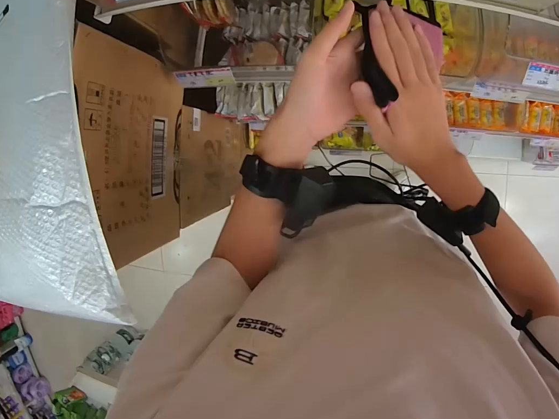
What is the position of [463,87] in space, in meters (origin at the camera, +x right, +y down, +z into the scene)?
(0.324, -0.219, 0.504)

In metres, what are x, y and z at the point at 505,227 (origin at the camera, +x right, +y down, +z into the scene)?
(0.249, 0.025, 0.312)

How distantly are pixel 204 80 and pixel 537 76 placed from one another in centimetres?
49.8

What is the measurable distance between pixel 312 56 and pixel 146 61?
1.039ft

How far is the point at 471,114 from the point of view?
72.1cm

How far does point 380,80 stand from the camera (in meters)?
0.30

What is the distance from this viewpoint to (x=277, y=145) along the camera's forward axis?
32.3cm

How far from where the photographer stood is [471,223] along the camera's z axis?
334mm

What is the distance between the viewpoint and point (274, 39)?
2.213 ft

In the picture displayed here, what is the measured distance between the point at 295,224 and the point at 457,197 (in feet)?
0.59

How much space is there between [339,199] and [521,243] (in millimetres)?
300

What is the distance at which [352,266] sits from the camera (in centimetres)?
37.0

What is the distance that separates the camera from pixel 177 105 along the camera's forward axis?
1.921 feet

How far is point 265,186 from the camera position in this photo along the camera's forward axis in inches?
13.29

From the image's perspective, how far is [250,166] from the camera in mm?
329

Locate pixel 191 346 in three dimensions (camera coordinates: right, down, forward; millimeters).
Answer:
(-76, 111, 251)

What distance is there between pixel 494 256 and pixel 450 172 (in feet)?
0.38
